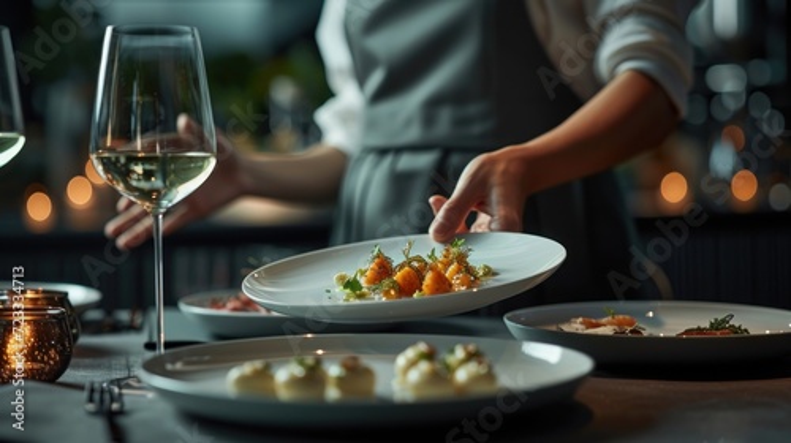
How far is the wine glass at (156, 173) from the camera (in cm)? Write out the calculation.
Opposite edges: (156, 26), (156, 349)
Physical size: about 23.2 cm
Apparent size = 349 - 26 = 323 px
Focal length: about 1810 px
Depth = focal length * physical size / apparent size = 1810 * 23.2 / 323 = 130.0 cm
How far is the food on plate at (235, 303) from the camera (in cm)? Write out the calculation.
Opposite edges: (209, 307), (267, 310)
Physical size: about 5.2 cm
Apparent size = sqrt((267 - 209)^2 + (310 - 307)^2) = 58 px
Depth = focal length * physical size / apparent size = 1810 * 5.2 / 58 = 162.3 cm
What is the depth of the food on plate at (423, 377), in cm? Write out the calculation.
Opposite edges: (392, 383), (449, 380)
Physical size: about 3.4 cm
Apparent size = sqrt((449 - 392)^2 + (383 - 380)^2) = 57 px
Depth = focal length * physical size / apparent size = 1810 * 3.4 / 57 = 108.0 cm
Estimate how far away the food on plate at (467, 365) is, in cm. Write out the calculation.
Opposite edges: (461, 343), (478, 393)
Physical size: about 3.1 cm
Apparent size = sqrt((478 - 461)^2 + (393 - 343)^2) = 53 px
Depth = focal length * physical size / apparent size = 1810 * 3.1 / 53 = 105.9 cm
